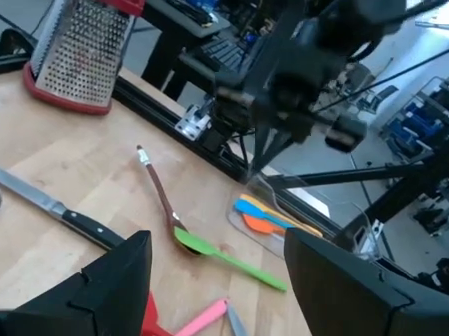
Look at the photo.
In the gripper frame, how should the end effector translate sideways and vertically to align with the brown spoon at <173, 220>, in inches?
left: 1.2 in, down: 6.3 in
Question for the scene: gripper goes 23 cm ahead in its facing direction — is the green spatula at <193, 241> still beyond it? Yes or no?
yes
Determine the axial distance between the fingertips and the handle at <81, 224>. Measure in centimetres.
24.3 cm
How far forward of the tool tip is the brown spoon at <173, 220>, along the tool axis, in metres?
0.335 m
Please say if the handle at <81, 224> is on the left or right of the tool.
left
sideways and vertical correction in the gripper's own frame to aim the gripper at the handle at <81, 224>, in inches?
left: 5.2 in, down: 4.7 in
